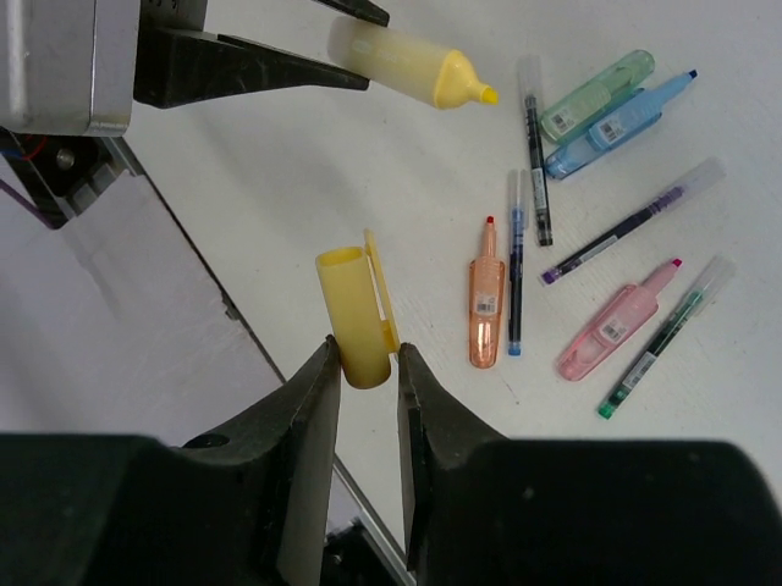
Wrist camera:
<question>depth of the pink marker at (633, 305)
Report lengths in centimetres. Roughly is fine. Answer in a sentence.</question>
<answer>From the viewpoint of this photo, the pink marker at (633, 305) is 34 cm away.</answer>
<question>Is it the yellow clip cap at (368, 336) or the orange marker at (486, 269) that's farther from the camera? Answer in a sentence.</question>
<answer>In this photo, of the yellow clip cap at (368, 336) and the orange marker at (486, 269), the more distant one is the orange marker.</answer>
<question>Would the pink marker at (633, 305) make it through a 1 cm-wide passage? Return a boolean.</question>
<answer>False</answer>
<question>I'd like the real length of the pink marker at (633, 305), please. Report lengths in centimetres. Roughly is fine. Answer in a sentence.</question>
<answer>The overall length of the pink marker at (633, 305) works out to 12 cm.</answer>
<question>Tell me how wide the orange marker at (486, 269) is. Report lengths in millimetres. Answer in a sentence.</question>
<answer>Edge to edge, the orange marker at (486, 269) spans 25 mm.</answer>
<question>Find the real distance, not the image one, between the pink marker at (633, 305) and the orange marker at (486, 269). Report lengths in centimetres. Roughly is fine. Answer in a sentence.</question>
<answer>Taking depth into account, the pink marker at (633, 305) and the orange marker at (486, 269) are 11 cm apart.</answer>
